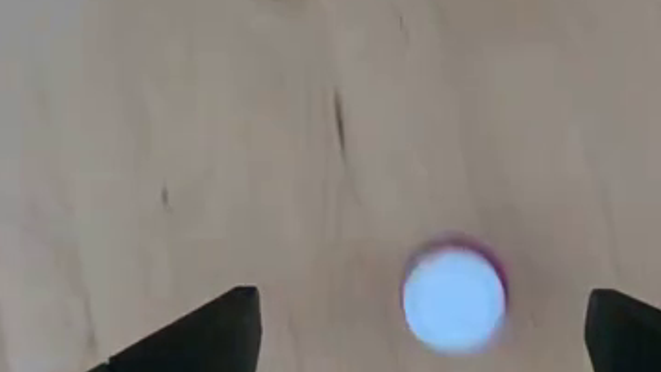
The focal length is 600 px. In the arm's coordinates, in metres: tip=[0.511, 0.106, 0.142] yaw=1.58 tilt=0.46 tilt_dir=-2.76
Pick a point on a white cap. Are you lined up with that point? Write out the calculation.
White cap: pixel (452, 293)
Going straight down, the gripper lands at: (446, 295)
Error right in the picture ≈ 0.001 m
Error up in the picture ≈ 0.001 m
Picture right, in the arm's axes = (cos(yaw), sin(yaw)) = (cos(1.58), sin(1.58)) = (-0.009, 1.000)
Picture up, in the arm's axes = (-sin(yaw), cos(yaw)) = (-1.000, -0.009)
Move = error right × picture right + error up × picture up = 0.001 × (-0.009, 1.000) + 0.001 × (-1.000, -0.009) = (-0.001, 0.001) m
New position = tip + move = (0.511, 0.106) + (-0.001, 0.001) = (0.510, 0.107) m
Length of the move = √((-0.001)² + 0.001²) = 0.001 m
Lined up (within 0.02 m)? 0.001 < 0.02, so yes
